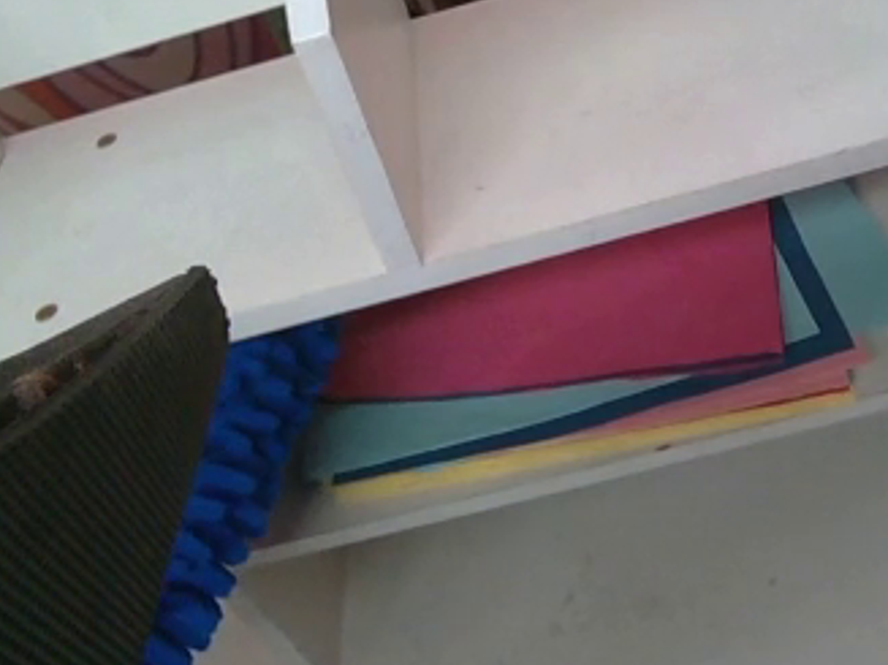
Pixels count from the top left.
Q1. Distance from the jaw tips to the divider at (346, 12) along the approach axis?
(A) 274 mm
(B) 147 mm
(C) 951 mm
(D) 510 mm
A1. (B) 147 mm

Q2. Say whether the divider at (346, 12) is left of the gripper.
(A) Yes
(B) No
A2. (A) Yes

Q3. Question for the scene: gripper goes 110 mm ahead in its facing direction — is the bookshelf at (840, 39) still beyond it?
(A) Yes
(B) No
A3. (A) Yes

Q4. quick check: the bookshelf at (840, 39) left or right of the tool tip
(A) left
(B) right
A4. (B) right

